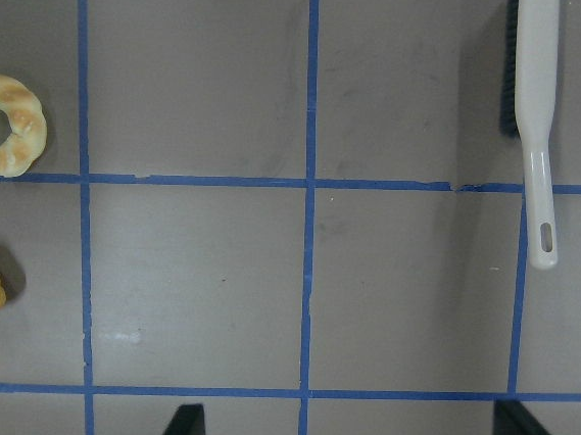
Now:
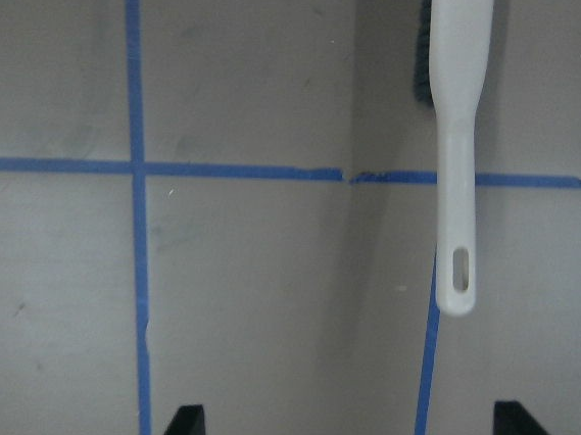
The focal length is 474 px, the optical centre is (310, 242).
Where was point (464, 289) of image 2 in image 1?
[549, 251]
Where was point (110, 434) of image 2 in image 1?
[278, 380]
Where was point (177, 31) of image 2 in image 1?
[341, 92]
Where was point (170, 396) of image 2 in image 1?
[323, 350]
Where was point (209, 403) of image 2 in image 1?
[352, 356]
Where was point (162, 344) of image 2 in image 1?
[320, 310]
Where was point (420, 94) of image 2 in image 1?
[504, 130]
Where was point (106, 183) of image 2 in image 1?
[289, 193]
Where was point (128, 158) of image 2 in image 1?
[303, 177]
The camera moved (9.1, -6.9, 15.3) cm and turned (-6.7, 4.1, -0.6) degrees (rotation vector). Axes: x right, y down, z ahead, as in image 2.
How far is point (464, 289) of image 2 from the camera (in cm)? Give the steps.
Same point in image 1: (549, 251)
Lens distortion: small
Corrected for the turn = (549, 251) rotated by (6.7, -4.1, 0.6) degrees = (509, 198)
Parallax in y = 198 - 289 = -91 px
Pixels from centre = 198 - 242 = -44 px
Depth = (focal length · move down - pixels from centre · move ahead) / parallax = (474 · (-6.9) - (-44) · 15.3) / (-91) = (-3270.6 - (-673.2)) / (-91) = -2597.4 / (-91) = 28.5 cm
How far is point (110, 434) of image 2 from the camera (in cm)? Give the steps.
Same point in image 1: (278, 380)
Lens distortion: small
Corrected for the turn = (278, 380) rotated by (6.7, -4.1, 0.6) degrees = (244, 322)
Parallax in x = 244 - 110 = 134 px
Pixels from centre = 244 - 310 = -66 px
Depth = (focal length · move right - pixels from centre · move ahead) / parallax = (474 · 9.1 - (-66) · 15.3) / 134 = (4313.4 - (-1009.8)) / 134 = 5323.2 / 134 = 39.7 cm
